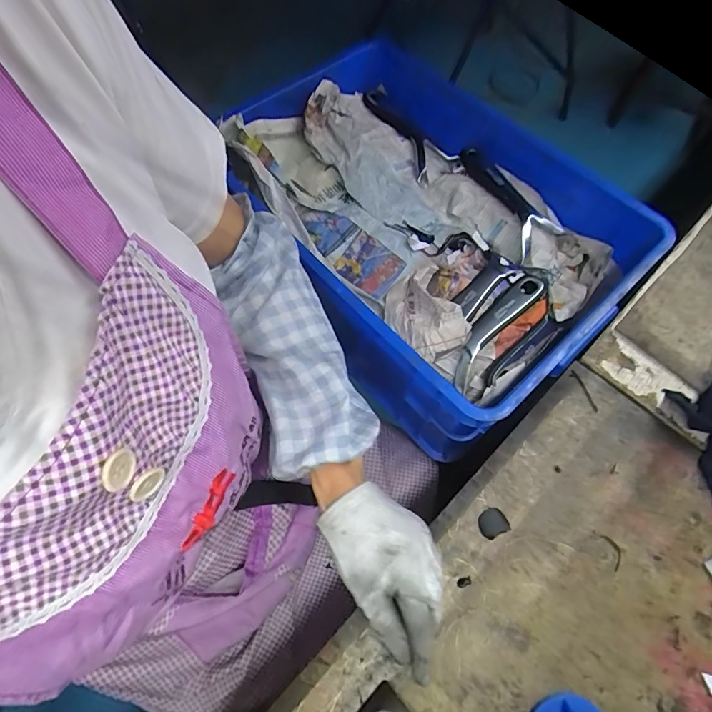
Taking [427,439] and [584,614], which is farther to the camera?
[427,439]

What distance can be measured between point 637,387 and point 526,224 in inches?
10.07

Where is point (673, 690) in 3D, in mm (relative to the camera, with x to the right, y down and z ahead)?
(245, 258, 343)

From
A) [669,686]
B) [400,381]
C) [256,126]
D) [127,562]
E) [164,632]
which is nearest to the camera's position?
[127,562]

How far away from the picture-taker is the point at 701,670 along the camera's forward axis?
1.144ft

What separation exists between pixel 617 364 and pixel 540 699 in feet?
1.023

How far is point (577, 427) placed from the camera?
0.434 metres

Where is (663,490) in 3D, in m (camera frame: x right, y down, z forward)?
(0.284, 0.124, 0.409)

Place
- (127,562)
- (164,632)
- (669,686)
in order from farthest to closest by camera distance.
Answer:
(164,632)
(669,686)
(127,562)

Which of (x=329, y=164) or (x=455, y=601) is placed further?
(x=329, y=164)

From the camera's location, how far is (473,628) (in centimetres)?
35.7

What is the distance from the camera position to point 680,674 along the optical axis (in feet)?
1.141

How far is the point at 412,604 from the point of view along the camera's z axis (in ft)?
1.013

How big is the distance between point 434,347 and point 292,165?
33.6 cm

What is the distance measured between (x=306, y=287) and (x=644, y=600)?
1.285 ft

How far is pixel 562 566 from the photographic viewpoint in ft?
1.247

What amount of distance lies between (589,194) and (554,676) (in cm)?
50.7

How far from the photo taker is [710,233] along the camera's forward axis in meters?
0.563

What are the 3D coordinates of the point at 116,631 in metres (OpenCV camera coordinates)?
(-0.148, 0.170, 0.274)

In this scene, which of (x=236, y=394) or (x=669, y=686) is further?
(x=669, y=686)

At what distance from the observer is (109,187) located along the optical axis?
0.701 feet

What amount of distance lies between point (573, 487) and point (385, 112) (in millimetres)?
560

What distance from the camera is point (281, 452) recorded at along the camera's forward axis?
34.3cm
